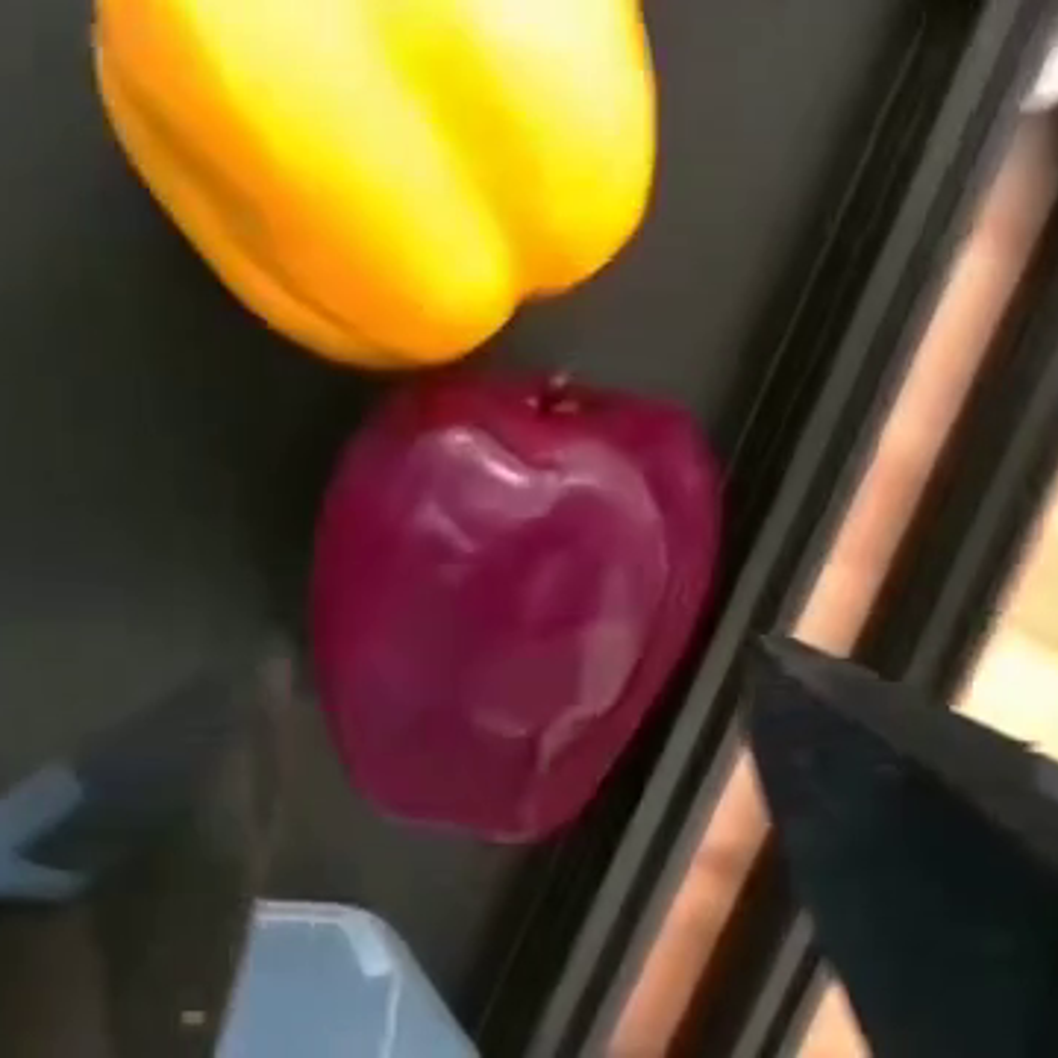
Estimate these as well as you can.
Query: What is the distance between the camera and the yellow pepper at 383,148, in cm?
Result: 12.7 centimeters
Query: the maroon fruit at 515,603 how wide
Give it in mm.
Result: 64 millimeters
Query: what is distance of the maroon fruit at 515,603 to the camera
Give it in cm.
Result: 14.7 centimeters
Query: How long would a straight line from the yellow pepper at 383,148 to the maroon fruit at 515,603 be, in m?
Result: 0.067 meters
